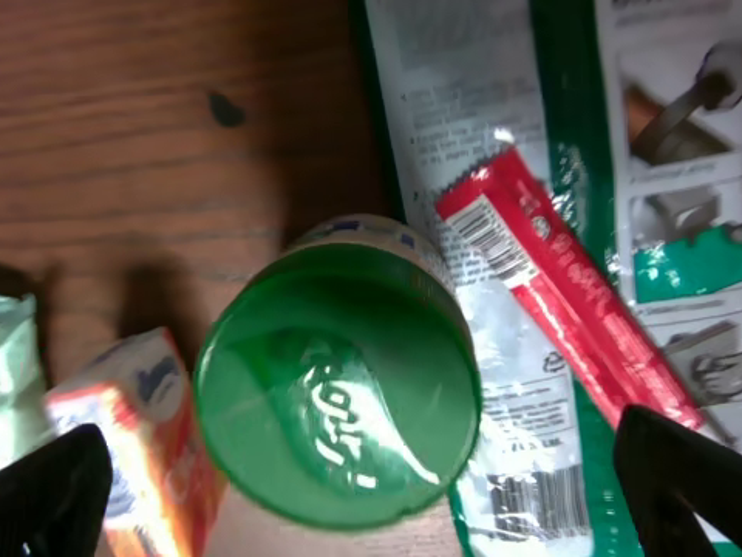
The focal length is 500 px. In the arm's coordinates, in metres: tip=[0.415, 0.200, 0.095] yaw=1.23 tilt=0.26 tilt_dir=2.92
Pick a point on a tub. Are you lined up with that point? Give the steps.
Tub: at (340, 386)
Going straight down, the gripper lands at: (350, 424)
Error right in the image ≈ -0.002 m
Error up in the image ≈ 0.009 m
Image right, in the arm's axes = (cos(yaw), sin(yaw)) = (cos(1.23), sin(1.23)) = (0.334, 0.942)
Image up, in the arm's axes = (-sin(yaw), cos(yaw)) = (-0.942, 0.334)
Move = error right * image right + error up * image up = -0.002 * (0.334, 0.942) + 0.009 * (-0.942, 0.334) = (-0.009, 0.001) m
New position = tip + move = (0.415, 0.200) + (-0.009, 0.001) = (0.406, 0.201) m
Length of the move = sqrt((-0.009)^2 + 0.001^2) = 0.009 m
Lined up (within 0.02 m)? 0.009 < 0.02, so yes
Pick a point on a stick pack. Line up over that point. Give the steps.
Stick pack: at (563, 294)
Going straight down, the gripper lands at: (350, 424)
Error right in the image ≈ 0.069 m
Error up in the image ≈ 0.015 m
Image right, in the arm's axes = (cos(yaw), sin(yaw)) = (cos(1.23), sin(1.23)) = (0.334, 0.942)
Image up, in the arm's axes = (-sin(yaw), cos(yaw)) = (-0.942, 0.334)
Move = error right * image right + error up * image up = 0.069 * (0.334, 0.942) + 0.015 * (-0.942, 0.334) = (0.009, 0.070) m
New position = tip + move = (0.415, 0.200) + (0.009, 0.070) = (0.424, 0.270) m
Length of the move = sqrt(0.009^2 + 0.070^2) = 0.071 m
Lined up before moving (within 0.02 m)? 0.071 >= 0.02, so no
